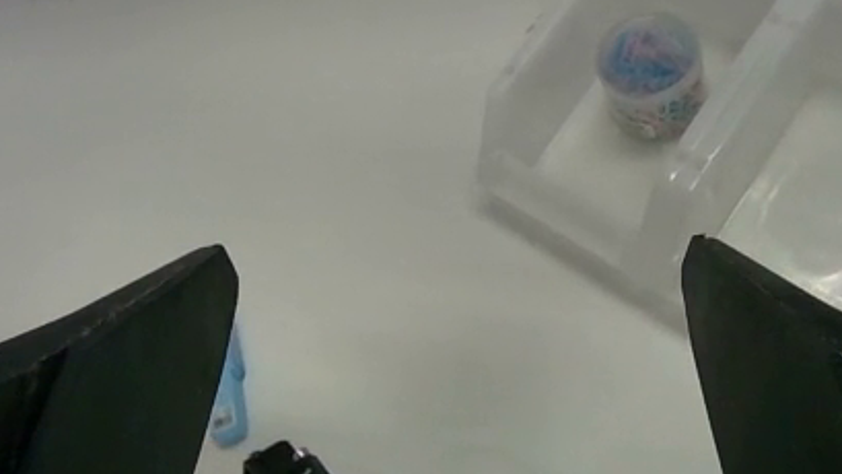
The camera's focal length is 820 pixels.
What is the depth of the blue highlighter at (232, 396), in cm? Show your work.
Physical size ≈ 6.2 cm
Edges: (226, 447), (239, 344)
Size in the image = √((239 − 226)² + (447 − 344)²) = 104 px
Depth = focal length × physical size ÷ size in the image = 820 × 6.2 ÷ 104 = 48.9 cm
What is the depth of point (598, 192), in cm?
48.4
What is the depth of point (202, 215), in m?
0.583
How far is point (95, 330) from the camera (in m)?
0.101
